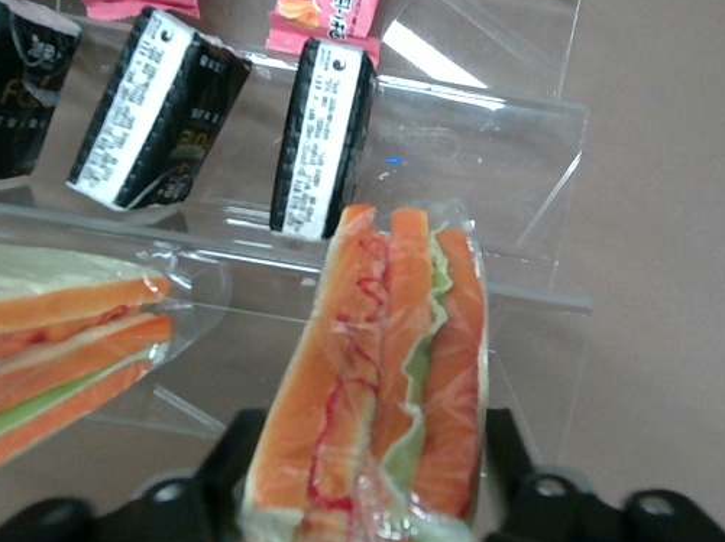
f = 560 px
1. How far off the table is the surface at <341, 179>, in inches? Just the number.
5.5
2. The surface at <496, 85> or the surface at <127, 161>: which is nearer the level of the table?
surface at <496, 85>
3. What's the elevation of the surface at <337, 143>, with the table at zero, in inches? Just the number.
5.6
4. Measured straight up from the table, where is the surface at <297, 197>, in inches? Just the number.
5.6
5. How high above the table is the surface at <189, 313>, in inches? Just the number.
5.7
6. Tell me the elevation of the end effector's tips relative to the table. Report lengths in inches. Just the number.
8.1
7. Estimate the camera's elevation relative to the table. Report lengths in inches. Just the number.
13.9
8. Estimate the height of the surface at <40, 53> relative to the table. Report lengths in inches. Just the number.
4.7
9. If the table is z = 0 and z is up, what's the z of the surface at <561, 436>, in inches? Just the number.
0.0
